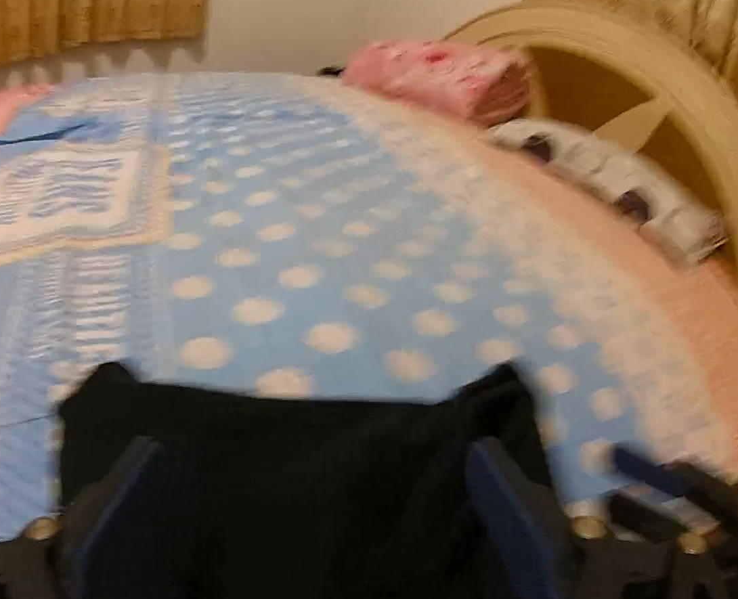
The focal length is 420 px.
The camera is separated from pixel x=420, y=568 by 16 cm.
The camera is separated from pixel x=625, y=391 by 33 cm.
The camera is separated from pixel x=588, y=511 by 24 cm.
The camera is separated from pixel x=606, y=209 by 76 cm.
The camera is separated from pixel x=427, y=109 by 111 cm.
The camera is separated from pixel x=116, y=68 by 158 cm.
